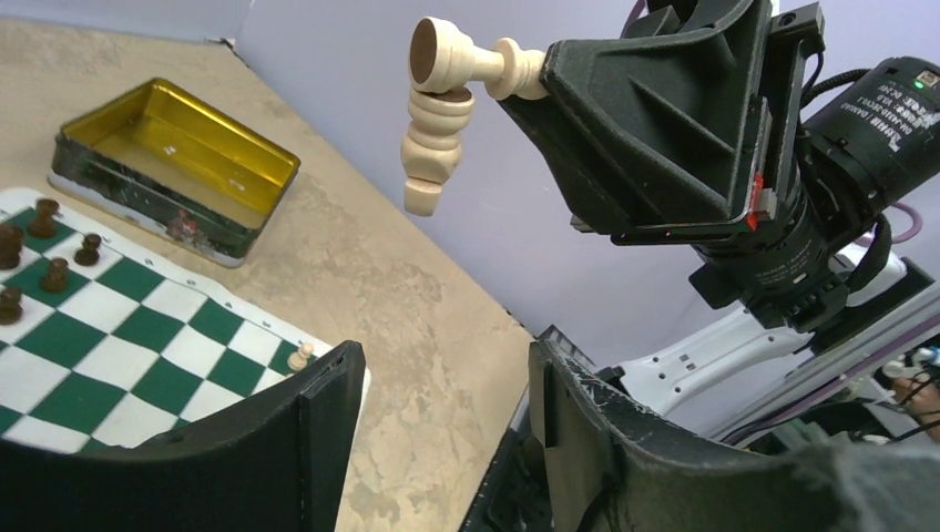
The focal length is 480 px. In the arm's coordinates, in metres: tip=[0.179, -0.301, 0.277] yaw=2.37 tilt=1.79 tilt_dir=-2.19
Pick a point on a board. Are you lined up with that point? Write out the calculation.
Board: at (142, 349)
Spot straight below the gripper: below the picture
Offset right in the picture ≈ -0.117 m
Offset up in the picture ≈ 0.158 m
Picture right, in the arm's axes = (cos(yaw), sin(yaw)) = (cos(2.37), sin(2.37)) = (-0.717, 0.697)
Picture up, in the arm's axes = (-sin(yaw), cos(yaw)) = (-0.697, -0.717)
Move = offset right · picture right + offset up · picture up = -0.117 · (-0.717, 0.697) + 0.158 · (-0.697, -0.717) = (-0.026, -0.195) m
New position = tip + move = (0.179, -0.301) + (-0.026, -0.195) = (0.153, -0.496) m
Length of the move = √((-0.026)² + (-0.195)²) = 0.197 m
Lined up (within 0.02 m)? 0.197 ≥ 0.02, so no
